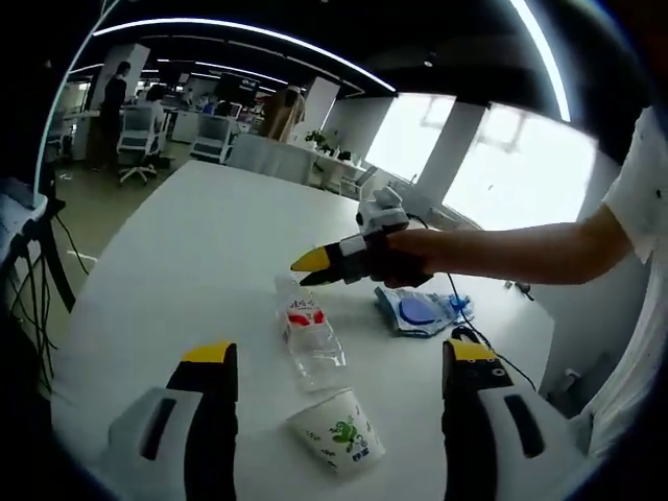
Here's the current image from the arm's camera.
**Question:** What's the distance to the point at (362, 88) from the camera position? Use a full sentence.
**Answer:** The estimated depth of the point at (362, 88) from the camera is 4556 mm.

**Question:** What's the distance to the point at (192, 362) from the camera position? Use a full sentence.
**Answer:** The estimated depth of the point at (192, 362) from the camera is 73 mm.

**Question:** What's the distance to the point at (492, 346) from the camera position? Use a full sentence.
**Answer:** The estimated depth of the point at (492, 346) from the camera is 452 mm.

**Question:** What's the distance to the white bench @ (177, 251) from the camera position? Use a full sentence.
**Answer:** The estimated depth of the white bench @ (177, 251) from the camera is 311 mm.

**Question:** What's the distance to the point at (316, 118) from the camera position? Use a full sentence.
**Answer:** The estimated depth of the point at (316, 118) from the camera is 5144 mm.

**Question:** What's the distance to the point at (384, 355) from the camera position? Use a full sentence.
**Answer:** The estimated depth of the point at (384, 355) from the camera is 317 mm.

